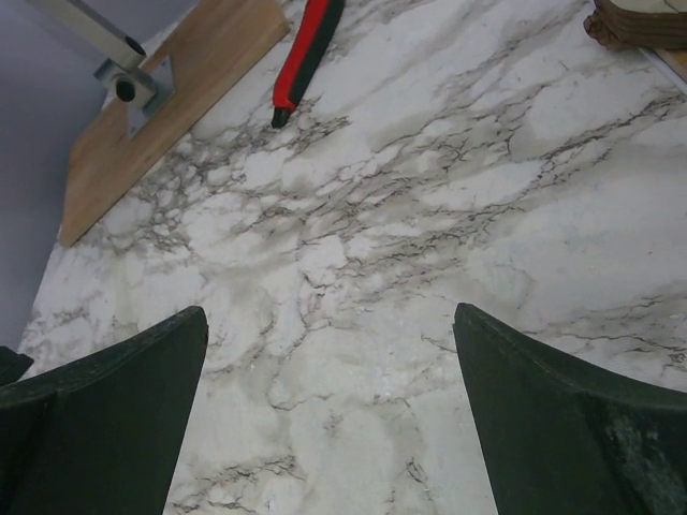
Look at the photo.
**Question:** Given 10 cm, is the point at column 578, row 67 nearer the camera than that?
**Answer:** No.

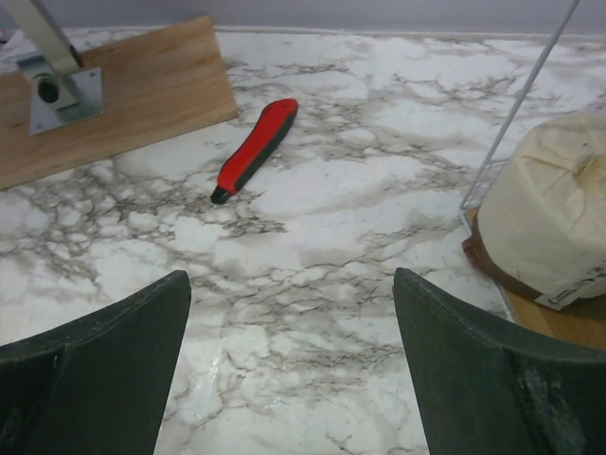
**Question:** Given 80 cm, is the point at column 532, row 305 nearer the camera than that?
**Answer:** Yes.

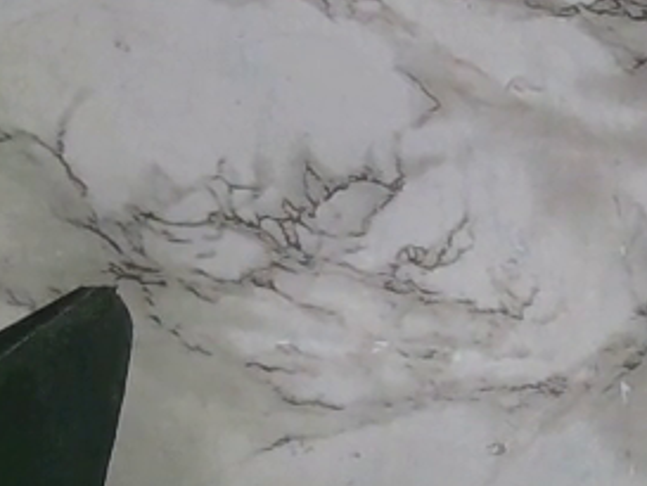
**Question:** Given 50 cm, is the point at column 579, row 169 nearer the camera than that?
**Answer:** Yes.

